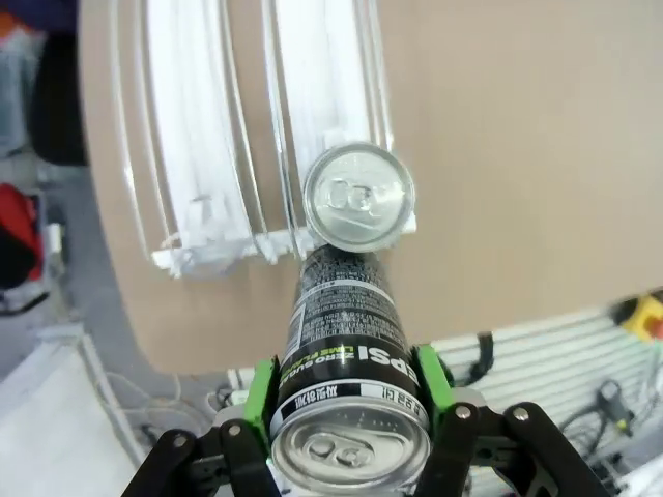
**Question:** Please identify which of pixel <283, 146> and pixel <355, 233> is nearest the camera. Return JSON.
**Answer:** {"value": "pixel <355, 233>"}

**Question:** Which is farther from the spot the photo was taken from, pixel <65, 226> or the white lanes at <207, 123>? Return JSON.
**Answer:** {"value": "pixel <65, 226>"}

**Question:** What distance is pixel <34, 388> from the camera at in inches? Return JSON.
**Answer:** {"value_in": 39.9}

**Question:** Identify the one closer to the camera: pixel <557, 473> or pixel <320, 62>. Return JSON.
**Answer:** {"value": "pixel <557, 473>"}

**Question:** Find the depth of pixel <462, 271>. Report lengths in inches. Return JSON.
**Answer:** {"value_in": 14.2}

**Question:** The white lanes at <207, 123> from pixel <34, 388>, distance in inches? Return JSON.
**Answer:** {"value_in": 54.2}

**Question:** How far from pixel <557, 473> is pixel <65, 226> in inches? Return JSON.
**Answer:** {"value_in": 63.2}

